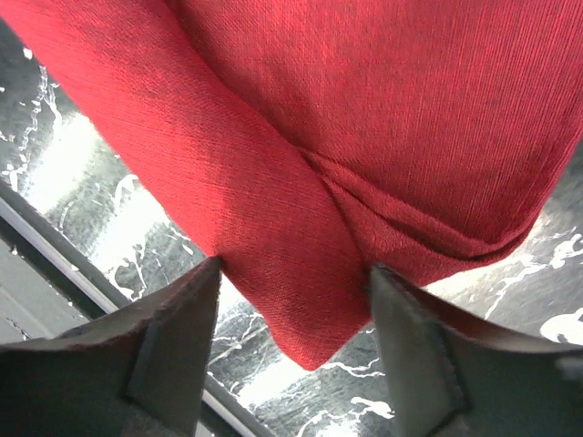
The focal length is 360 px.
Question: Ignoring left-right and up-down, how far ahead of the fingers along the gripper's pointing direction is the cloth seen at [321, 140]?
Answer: about 35 mm

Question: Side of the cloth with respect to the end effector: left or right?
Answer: right

